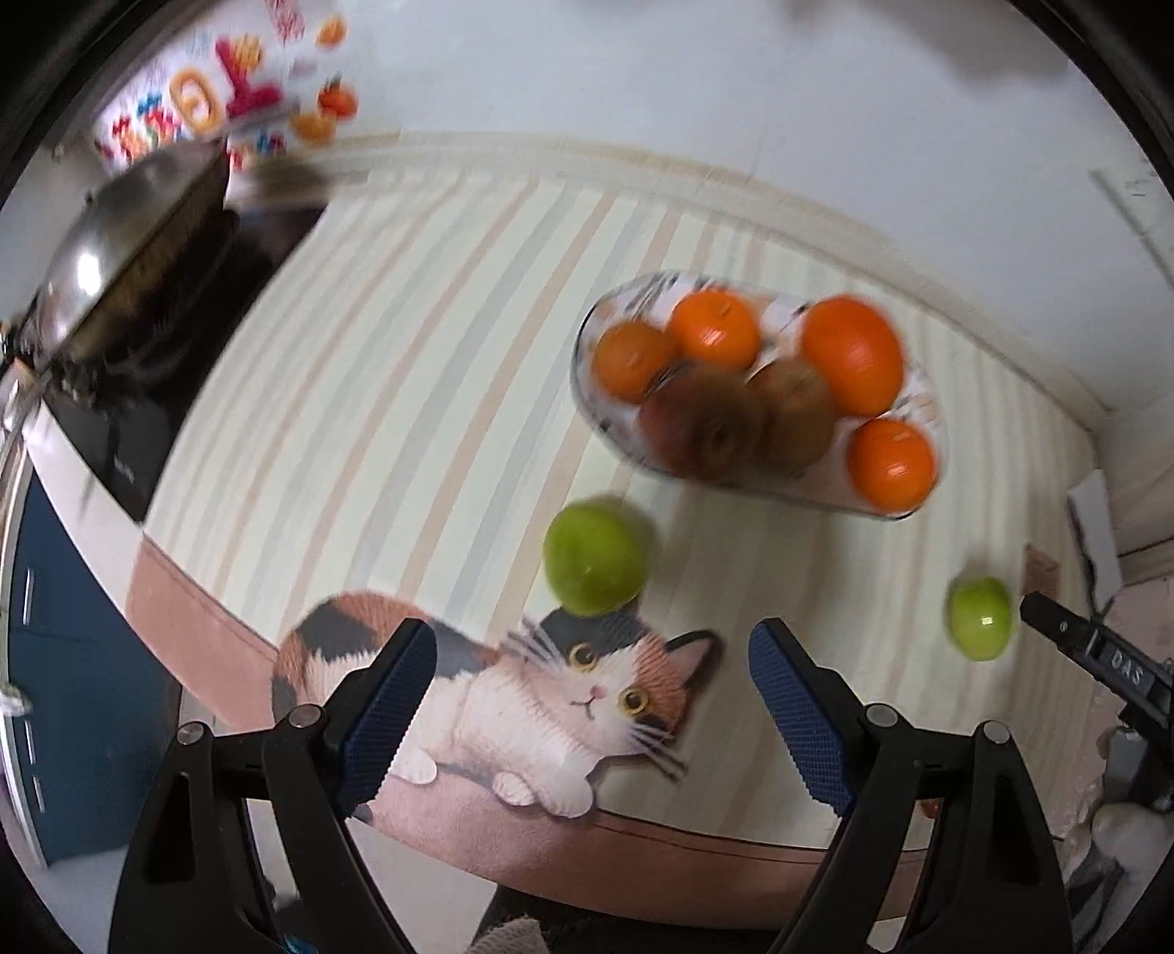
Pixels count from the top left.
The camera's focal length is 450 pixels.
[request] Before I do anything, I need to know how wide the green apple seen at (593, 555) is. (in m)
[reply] 0.051
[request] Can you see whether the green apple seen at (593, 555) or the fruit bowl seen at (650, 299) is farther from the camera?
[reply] fruit bowl
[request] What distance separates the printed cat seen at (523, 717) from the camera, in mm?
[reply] 238
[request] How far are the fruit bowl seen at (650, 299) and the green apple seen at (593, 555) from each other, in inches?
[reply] 7.5
